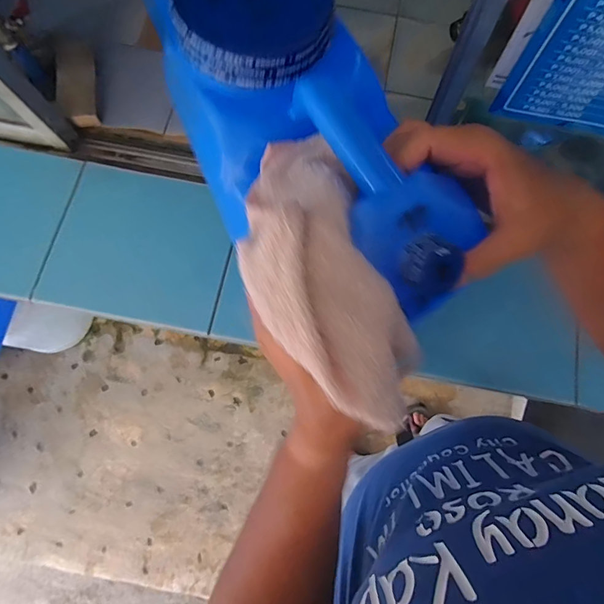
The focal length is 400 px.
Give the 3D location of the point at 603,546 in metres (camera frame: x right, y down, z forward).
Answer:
(0.172, 0.138, 0.220)

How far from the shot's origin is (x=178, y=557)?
1431 mm

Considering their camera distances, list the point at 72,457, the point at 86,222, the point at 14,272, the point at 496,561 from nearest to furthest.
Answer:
1. the point at 496,561
2. the point at 86,222
3. the point at 14,272
4. the point at 72,457

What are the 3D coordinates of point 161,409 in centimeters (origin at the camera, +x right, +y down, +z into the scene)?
(-51.3, 39.5, 155.2)

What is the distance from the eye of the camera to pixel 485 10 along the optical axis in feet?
1.08

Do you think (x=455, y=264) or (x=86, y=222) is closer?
(x=455, y=264)

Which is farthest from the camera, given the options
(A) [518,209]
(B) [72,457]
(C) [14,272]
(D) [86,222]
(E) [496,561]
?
(B) [72,457]

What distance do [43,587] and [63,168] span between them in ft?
5.21

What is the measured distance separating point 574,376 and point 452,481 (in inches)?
15.99

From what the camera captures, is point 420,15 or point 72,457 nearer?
point 420,15

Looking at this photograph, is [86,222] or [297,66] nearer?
[297,66]

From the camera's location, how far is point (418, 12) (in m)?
0.80

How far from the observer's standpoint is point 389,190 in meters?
0.24

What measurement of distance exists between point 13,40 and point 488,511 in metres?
0.94

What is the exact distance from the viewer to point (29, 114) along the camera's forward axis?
2.238ft

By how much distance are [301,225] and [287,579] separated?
28.3 cm

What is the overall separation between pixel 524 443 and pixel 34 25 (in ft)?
3.59

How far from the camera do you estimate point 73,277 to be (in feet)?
2.37

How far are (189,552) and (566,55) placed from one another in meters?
1.65

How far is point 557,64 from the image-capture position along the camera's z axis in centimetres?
37.2

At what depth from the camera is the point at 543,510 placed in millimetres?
261

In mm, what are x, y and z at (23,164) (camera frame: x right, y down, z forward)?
(-549, -278, 827)

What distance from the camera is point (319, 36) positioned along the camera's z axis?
0.29m
